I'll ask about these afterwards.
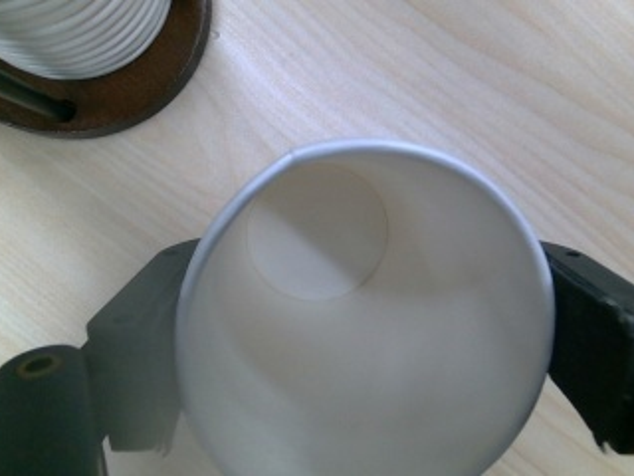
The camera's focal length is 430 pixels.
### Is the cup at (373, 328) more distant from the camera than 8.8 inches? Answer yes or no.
No.

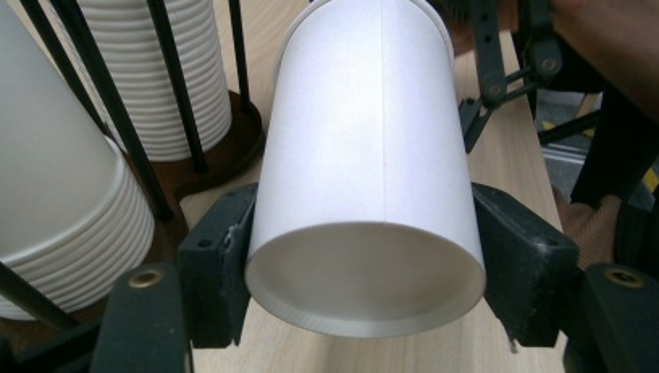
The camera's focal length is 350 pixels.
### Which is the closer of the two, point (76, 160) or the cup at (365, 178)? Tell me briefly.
I'd say the cup at (365, 178).

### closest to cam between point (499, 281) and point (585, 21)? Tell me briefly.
Point (499, 281) is closest.

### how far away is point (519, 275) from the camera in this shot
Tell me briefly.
I'd estimate 2.8 inches.

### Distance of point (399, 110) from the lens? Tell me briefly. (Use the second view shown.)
Its depth is about 3.0 inches.

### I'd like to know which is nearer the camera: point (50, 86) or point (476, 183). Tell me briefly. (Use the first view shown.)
Point (476, 183) is closer to the camera.

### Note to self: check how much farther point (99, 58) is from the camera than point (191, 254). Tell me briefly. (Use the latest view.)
by 2.2 inches

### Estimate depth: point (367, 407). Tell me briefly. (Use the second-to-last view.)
It's about 3.6 inches away.

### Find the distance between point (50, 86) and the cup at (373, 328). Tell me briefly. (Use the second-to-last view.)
Approximately 5.6 inches.

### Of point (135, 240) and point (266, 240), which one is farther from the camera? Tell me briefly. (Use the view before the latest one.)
Point (135, 240), by depth.

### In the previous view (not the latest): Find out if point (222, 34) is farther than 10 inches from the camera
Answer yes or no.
No.

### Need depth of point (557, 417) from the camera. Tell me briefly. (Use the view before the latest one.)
7.2 inches or so.

